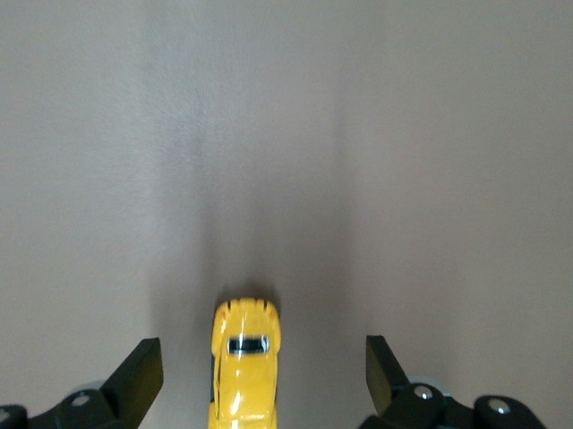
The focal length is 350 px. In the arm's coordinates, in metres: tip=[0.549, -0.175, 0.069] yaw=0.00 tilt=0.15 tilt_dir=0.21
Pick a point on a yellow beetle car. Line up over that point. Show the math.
Yellow beetle car: pixel (243, 369)
Where the gripper would land: (258, 307)
Gap right in the picture ≈ -0.010 m
Gap up in the picture ≈ -0.031 m
Picture right, in the arm's axes = (cos(yaw), sin(yaw)) = (cos(0.00), sin(0.00)) = (1.000, 0.000)
Picture up, in the arm's axes = (-sin(yaw), cos(yaw)) = (0.000, 1.000)
Move = gap right × picture right + gap up × picture up = -0.010 × (1.000, 0.000) + (-0.031) × (0.000, 1.000) = (-0.010, -0.031) m
Goal = tip + move = (0.549, -0.175) + (-0.010, -0.031) = (0.539, -0.206) m
Distance to move = √((-0.010)² + (-0.031)²) = 0.033 m
Lined up before the move (within 0.02 m)? 0.033 ≥ 0.02, so no
